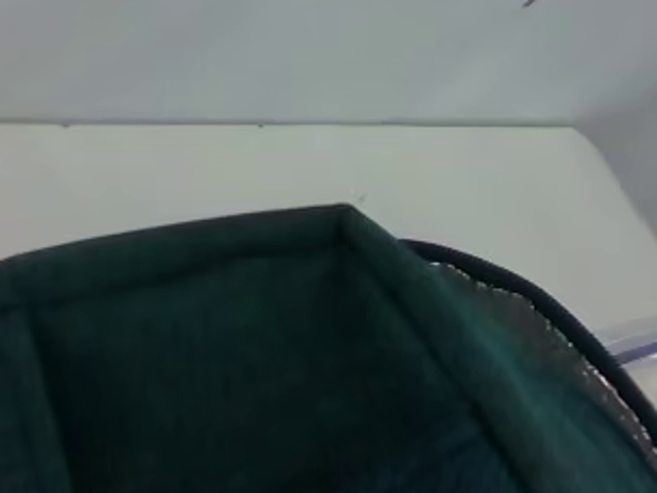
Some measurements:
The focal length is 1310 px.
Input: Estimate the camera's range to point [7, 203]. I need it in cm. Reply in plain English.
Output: The camera is separated from point [7, 203] by 49.4 cm.
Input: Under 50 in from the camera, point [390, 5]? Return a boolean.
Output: True
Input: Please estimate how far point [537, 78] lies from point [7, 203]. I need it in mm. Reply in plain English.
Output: A string stretched from point [537, 78] to point [7, 203] would measure 387 mm.
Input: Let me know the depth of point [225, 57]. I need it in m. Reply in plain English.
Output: In camera coordinates, point [225, 57] has a depth of 0.553 m.
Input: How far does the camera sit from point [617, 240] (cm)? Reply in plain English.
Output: Looking through the camera, point [617, 240] is about 86.3 cm away.
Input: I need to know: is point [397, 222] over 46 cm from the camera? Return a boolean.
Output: True
